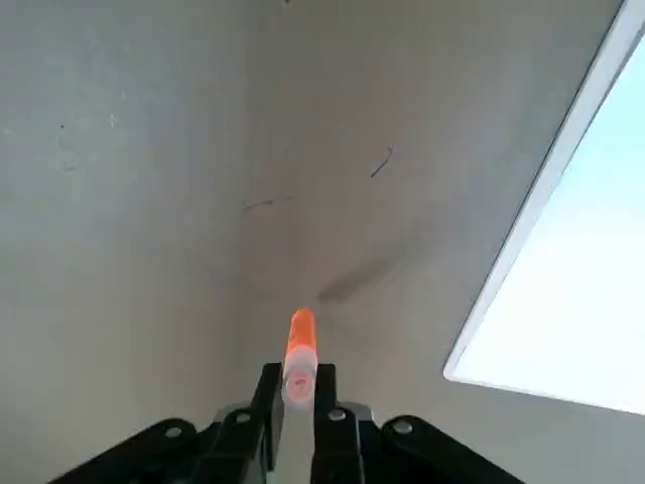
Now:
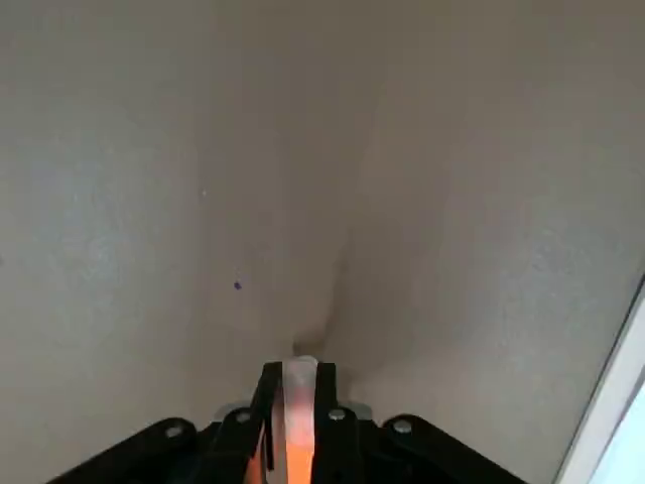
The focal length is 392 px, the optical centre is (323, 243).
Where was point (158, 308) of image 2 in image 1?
[226, 26]
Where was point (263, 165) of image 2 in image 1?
out of view
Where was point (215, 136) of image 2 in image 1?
out of view
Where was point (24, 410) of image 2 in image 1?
[123, 131]
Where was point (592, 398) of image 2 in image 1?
[568, 99]
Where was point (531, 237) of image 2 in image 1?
out of view
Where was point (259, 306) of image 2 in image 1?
[308, 19]
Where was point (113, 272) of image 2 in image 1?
out of view
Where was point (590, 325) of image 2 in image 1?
[576, 27]
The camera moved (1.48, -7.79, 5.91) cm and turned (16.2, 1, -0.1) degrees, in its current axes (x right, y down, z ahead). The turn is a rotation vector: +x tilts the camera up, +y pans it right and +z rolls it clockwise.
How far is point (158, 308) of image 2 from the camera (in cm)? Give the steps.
Match in image 1: (226, 26)
Lens distortion: small
Without the rotation = (226, 26) rotated by (-16.2, -1, 0.1) degrees = (229, 153)
Shift in y = 153 - 308 = -155 px
Pixels from centre = 153 - 243 = -90 px
Depth = (focal length * move down - pixels from centre * move ahead) / shift = (392 * (-7.79) - (-90) * 5.91) / (-155) = (-3053.68 - (-531.9)) / (-155) = -2521.78 / (-155) = 16.3 cm
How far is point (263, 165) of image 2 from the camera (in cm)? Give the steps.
Match in image 1: out of view, so can't triangulate
Depth: about 14.0 cm
